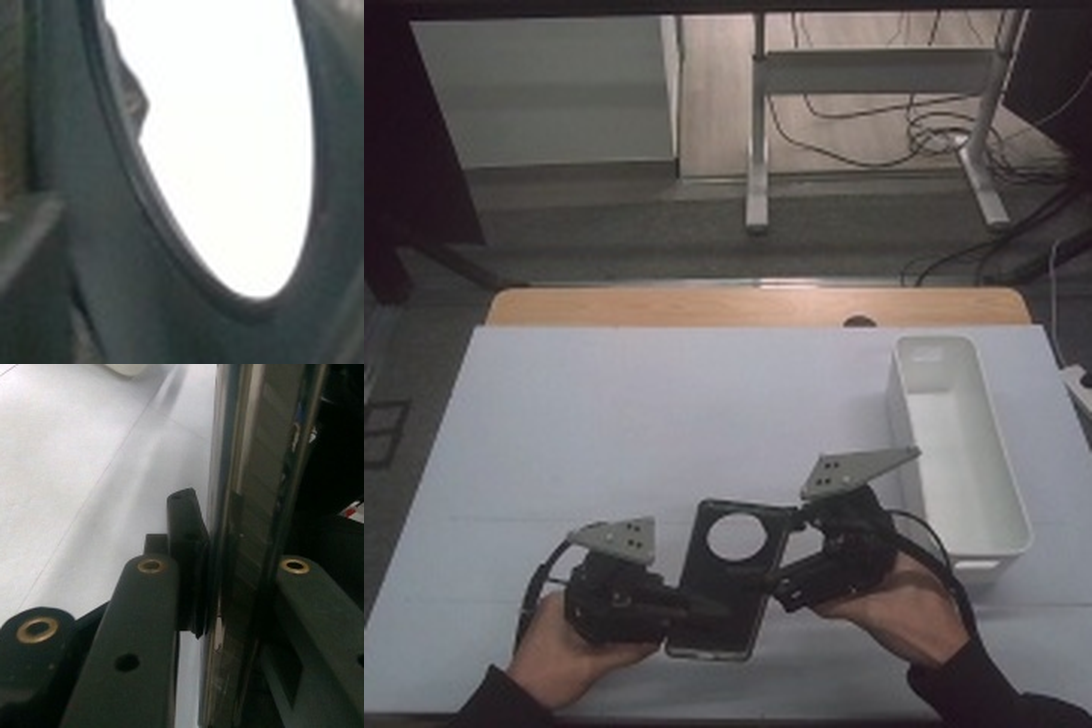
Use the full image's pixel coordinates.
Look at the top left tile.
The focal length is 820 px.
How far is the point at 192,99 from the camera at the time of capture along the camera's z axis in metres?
0.335

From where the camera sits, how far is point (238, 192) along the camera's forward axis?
11.63 inches

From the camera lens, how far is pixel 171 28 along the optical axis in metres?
0.370

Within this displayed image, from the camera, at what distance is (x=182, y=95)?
1.116 feet

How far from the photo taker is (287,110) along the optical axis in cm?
31.0
